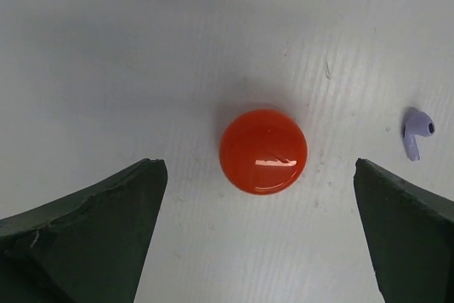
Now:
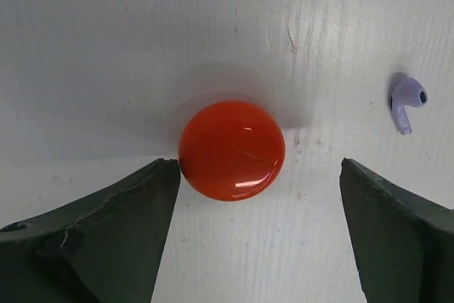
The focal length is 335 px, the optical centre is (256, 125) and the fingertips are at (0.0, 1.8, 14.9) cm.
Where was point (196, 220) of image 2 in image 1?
[225, 210]
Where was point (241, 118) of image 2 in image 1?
[277, 125]
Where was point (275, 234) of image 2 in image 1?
[291, 236]
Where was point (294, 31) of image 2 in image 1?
[331, 61]
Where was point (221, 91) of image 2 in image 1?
[265, 101]
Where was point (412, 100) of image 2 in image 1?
[422, 129]
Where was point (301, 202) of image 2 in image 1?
[318, 210]
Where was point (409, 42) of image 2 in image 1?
[423, 83]
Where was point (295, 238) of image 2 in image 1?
[308, 243]
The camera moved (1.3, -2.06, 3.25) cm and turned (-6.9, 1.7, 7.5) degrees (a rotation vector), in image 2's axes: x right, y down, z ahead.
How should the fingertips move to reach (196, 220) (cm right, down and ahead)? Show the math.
Match in image 1: (225, 210)
Lens distortion: small
With the camera's turn undone = (225, 210) rotated by (6.9, -1.7, -7.5) degrees = (224, 172)
Shift in y = 172 - 220 = -48 px
Pixels from centre = 172 - 125 = 47 px
Depth = (focal length × move down - pixels from centre × move ahead) / shift = (335 × (-2.06) - 47 × 3.25) / (-48) = (-690.1 - 152.75) / (-48) = -842.85 / (-48) = 17.6 cm
Right of the camera = (x - centre x) × depth / focal length = (196 - 256) × 17.6 / 335 = -3.2 cm
Down from the camera = (y - centre y) × depth / focal length = (220 - 125) × 17.6 / 335 = 5.0 cm
From the fingertips = (right, down, depth) - fingertips = (-3.2, 5.0, 17.6) - (0.0, 1.8, 14.9) = (-3.2, 3.2, 2.7) cm
Between the fingers? no
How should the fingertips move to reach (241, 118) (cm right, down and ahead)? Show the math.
Match in image 1: (277, 125)
Lens distortion: small
With the camera's turn undone = (277, 125) rotated by (6.9, -1.7, -7.5) degrees = (264, 82)
Shift in y = 82 - 118 = -36 px
Pixels from centre = 82 - 125 = -43 px
Depth = (focal length × move down - pixels from centre × move ahead) / shift = (335 × (-2.06) - (-43) × 3.25) / (-36) = (-690.1 - (-139.75)) / (-36) = -550.35 / (-36) = 15.3 cm
Right of the camera = (x - centre x) × depth / focal length = (241 - 256) × 15.3 / 335 = -0.7 cm
Down from the camera = (y - centre y) × depth / focal length = (118 - 125) × 15.3 / 335 = -0.3 cm
From the fingertips = (right, down, depth) - fingertips = (-0.7, -0.3, 15.3) - (0.0, 1.8, 14.9) = (-0.7, -2.1, 0.4) cm
Between the fingers? no
